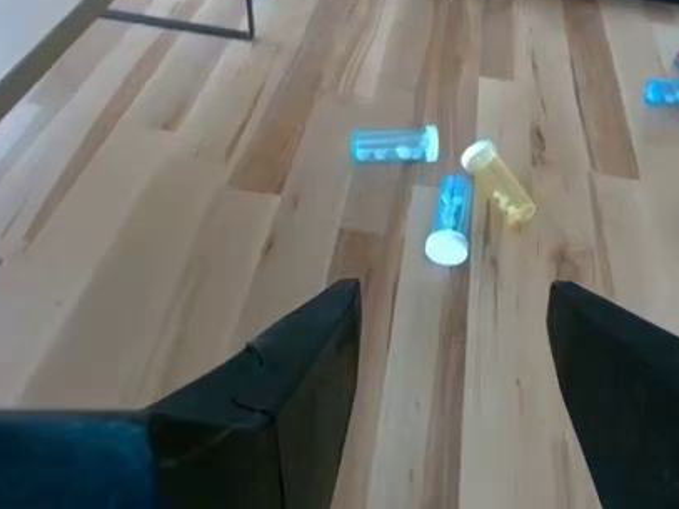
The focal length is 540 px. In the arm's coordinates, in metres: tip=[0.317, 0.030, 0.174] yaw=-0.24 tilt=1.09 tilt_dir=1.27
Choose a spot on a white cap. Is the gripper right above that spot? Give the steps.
White cap: at (447, 242)
Going straight down, the gripper lands: below the picture
Offset right in the picture ≈ 0.027 m
Offset up in the picture ≈ 0.153 m
Picture right, in the arm's axes = (cos(yaw), sin(yaw)) = (cos(-0.24), sin(-0.24)) = (0.971, -0.238)
Picture up, in the arm's axes = (-sin(yaw), cos(yaw)) = (0.238, 0.971)
Move = offset right × picture right + offset up × picture up = 0.027 × (0.971, -0.238) + 0.153 × (0.238, 0.971) = (0.063, 0.142) m
Target = tip + move = (0.317, 0.030) + (0.063, 0.142) = (0.380, 0.172) m
Distance to move = √(0.063² + 0.142²) = 0.155 m
Lined up (within 0.02 m)? 0.155 ≥ 0.02, so no
